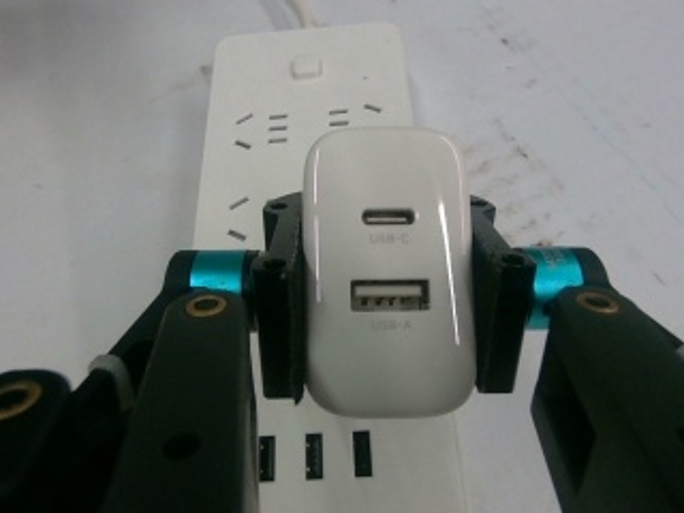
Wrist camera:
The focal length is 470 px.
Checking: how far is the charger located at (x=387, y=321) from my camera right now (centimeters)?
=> About 9.4 cm
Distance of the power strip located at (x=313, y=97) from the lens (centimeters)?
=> About 19.8 cm
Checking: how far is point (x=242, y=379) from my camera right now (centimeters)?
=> About 6.0 cm
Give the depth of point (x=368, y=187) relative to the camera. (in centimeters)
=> About 10.0 cm
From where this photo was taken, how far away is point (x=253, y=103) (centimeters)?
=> About 19.8 cm
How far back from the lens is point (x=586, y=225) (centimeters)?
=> About 19.7 cm
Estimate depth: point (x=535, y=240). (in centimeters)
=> About 19.5 cm
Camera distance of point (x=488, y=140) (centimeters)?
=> About 22.0 cm
